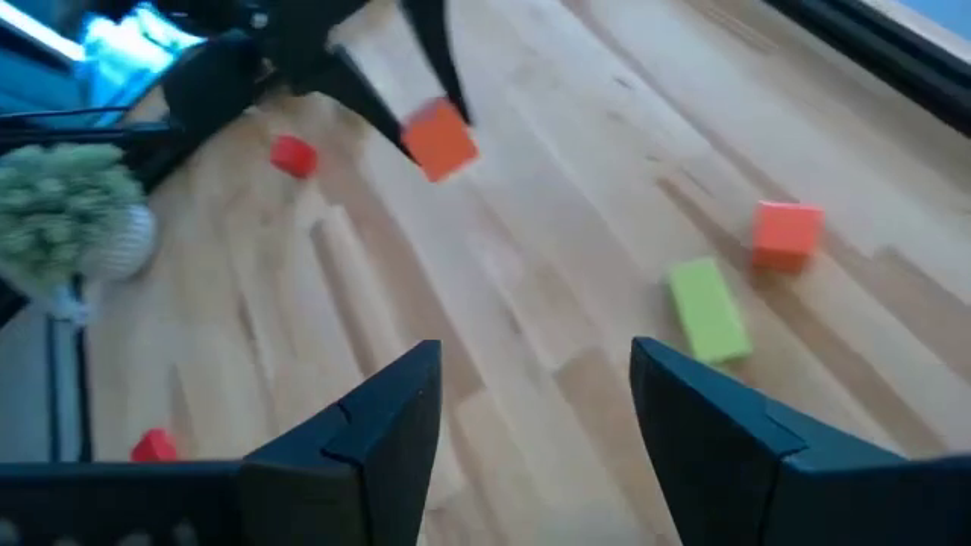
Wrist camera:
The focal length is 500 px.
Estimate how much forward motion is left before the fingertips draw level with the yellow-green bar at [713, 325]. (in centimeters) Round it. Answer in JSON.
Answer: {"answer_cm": 16}
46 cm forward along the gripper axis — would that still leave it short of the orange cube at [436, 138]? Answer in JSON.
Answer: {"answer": false}
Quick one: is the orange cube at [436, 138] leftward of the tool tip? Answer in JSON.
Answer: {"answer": true}
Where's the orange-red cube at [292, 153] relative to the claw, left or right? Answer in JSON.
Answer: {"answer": "left"}
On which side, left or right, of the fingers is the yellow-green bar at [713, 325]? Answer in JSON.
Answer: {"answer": "right"}
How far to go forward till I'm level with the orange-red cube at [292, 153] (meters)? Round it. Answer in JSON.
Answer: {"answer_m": 0.39}
